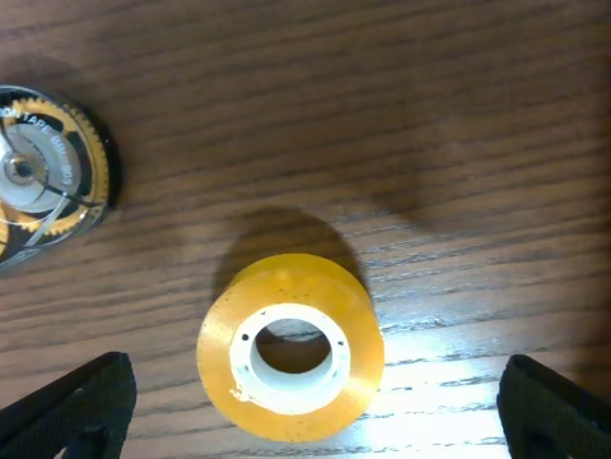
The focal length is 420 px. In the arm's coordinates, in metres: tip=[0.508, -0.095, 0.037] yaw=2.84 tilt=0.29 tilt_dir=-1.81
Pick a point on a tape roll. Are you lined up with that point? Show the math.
Tape roll: at (289, 407)
Spot straight below the gripper: (311, 332)
Error right in the picture ≈ -0.007 m
Error up in the picture ≈ -0.024 m
Picture right, in the arm's axes = (cos(yaw), sin(yaw)) = (cos(2.84), sin(2.84)) = (-0.955, 0.297)
Picture up, in the arm's axes = (-sin(yaw), cos(yaw)) = (-0.297, -0.955)
Move = error right * picture right + error up * picture up = -0.007 * (-0.955, 0.297) + (-0.024) * (-0.297, -0.955) = (0.014, 0.021) m
Goal = tip + move = (0.508, -0.095) + (0.014, 0.021) = (0.522, -0.074) m
Length of the move = sqrt(0.014^2 + 0.021^2) = 0.025 m
Lined up (within 0.02 m)? 0.025 >= 0.02, so no
